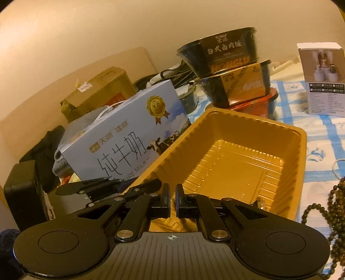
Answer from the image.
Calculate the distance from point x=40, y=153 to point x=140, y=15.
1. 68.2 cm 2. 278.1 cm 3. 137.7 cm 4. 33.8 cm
3.
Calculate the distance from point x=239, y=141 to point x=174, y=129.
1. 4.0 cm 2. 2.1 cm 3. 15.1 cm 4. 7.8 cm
3.
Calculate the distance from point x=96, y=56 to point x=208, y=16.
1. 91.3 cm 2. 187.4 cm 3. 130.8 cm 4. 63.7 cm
1.
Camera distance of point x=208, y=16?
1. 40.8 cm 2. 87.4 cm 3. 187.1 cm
2.
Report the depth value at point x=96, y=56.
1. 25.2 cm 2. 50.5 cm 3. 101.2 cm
3.
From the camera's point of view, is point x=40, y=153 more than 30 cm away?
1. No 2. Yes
2.
